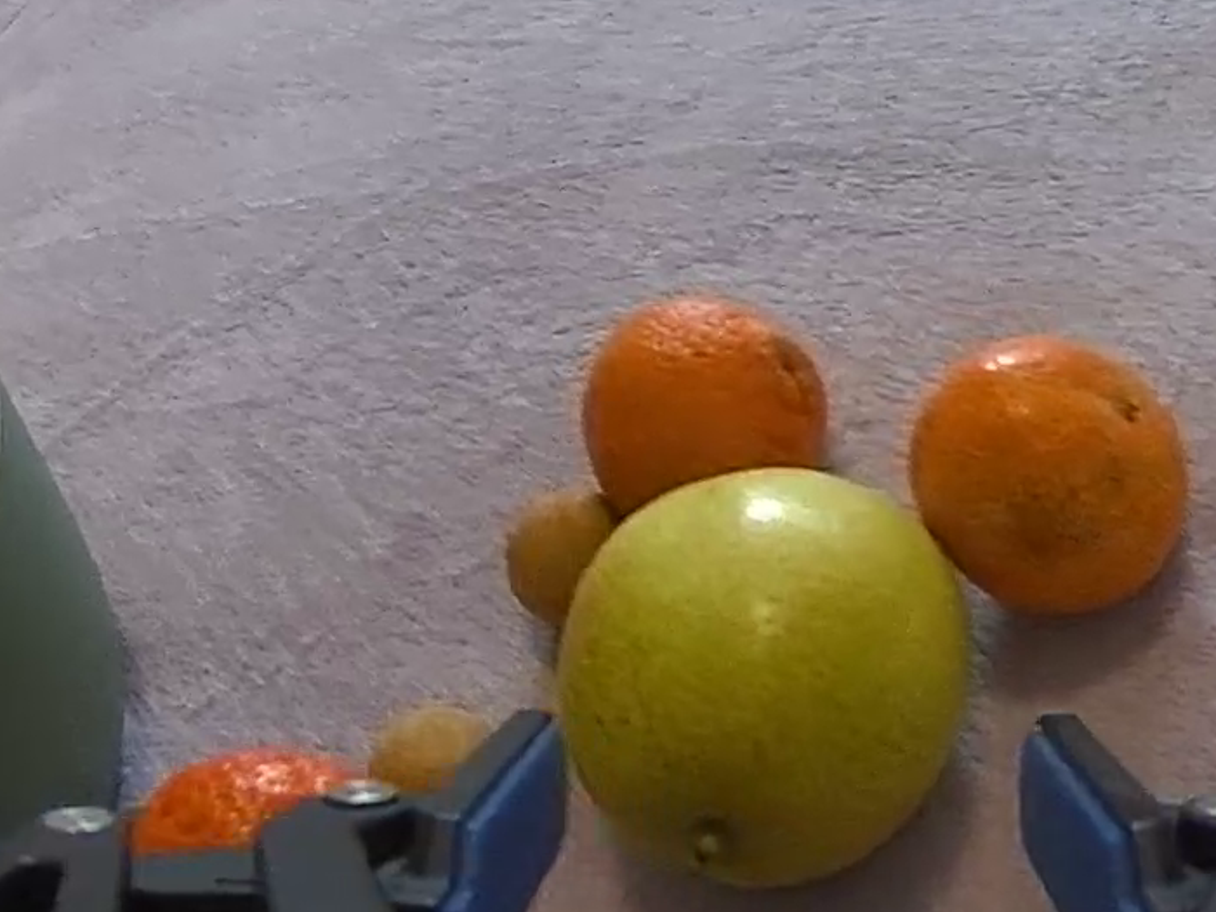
The tangerine near [1053, 480] would fall on which page of a book spread, left or right, if the image is printed mirrored?

left

Cropping away the upper part of the picture bit by bit, which of the large yellow-green fruit near [763, 669] or the tangerine near [1053, 480] is the last to remain?

the large yellow-green fruit

If the large yellow-green fruit near [763, 669] slides left in the image, does the sideways gap between it and the tangerine near [1053, 480] get smaller?

no

